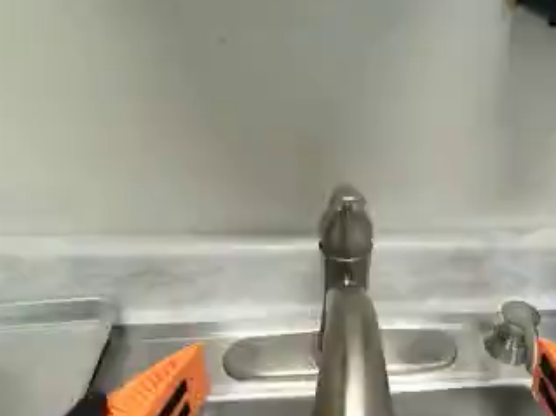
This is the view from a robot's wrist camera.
Question: is point (546, 348) further away than 24 centimetres from cam
Answer: nope

Question: please estimate depth for point (234, 244)
Roughly is fine. Say it as you would aloud.
Answer: fifty centimetres

Question: how far away is point (138, 235) from the camera in this shot
Roughly is fine. Say it as you would aloud.
Answer: fifty-one centimetres

Question: How far is point (222, 342) away from point (495, 342)? Roughly is fine. Say it as you would aloud.
Answer: thirty-two centimetres

